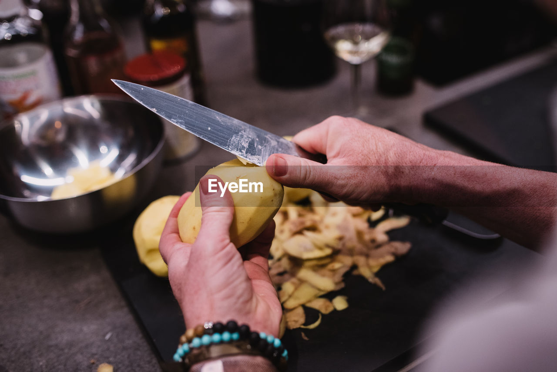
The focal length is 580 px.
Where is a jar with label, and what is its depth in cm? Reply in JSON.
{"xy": [172, 83], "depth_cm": 68.5}
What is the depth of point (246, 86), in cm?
92.3
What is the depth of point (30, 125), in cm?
69.9
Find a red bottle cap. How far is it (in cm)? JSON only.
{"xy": [155, 68], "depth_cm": 68.4}
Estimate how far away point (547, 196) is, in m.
0.52
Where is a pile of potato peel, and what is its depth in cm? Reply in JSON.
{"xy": [326, 252], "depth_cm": 58.4}
